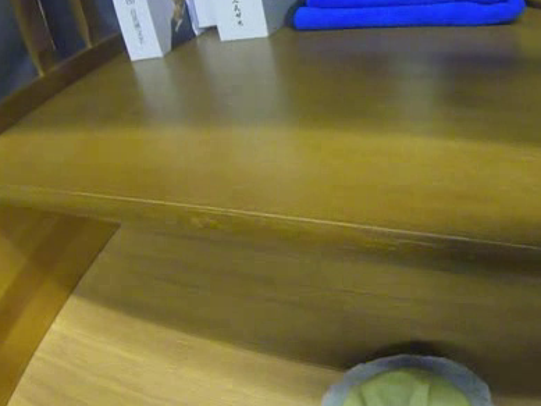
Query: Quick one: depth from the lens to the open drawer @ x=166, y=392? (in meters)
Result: 0.206 m.
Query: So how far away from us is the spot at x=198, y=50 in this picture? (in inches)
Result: Around 10.7 in.
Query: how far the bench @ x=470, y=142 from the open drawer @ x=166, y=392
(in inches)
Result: They're about 7.4 in apart.
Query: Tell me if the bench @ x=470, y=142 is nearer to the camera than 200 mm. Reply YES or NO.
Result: YES.
